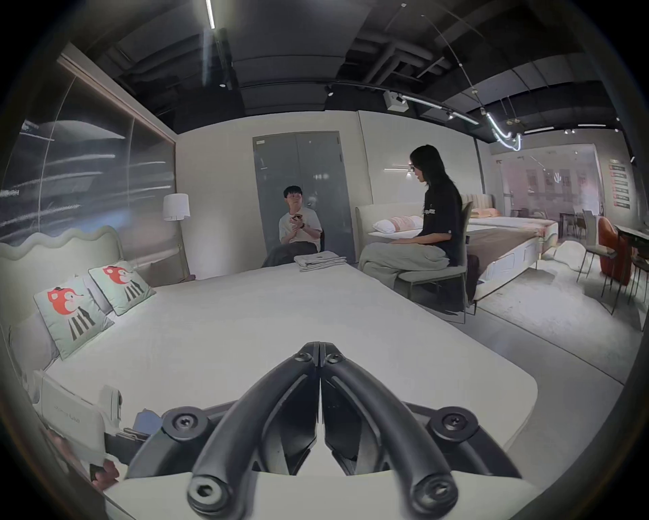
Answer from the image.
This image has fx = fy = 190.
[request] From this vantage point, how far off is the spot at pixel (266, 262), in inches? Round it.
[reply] 65 inches or so.
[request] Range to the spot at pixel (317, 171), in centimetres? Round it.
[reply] 290 centimetres.
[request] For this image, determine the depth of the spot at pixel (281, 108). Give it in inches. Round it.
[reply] Somewhere near 97 inches.
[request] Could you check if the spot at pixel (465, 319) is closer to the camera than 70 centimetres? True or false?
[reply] false
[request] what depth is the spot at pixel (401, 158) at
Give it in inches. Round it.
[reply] The spot at pixel (401, 158) sits about 124 inches away.
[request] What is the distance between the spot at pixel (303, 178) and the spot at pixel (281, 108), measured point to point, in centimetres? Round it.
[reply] That's roughly 131 centimetres.
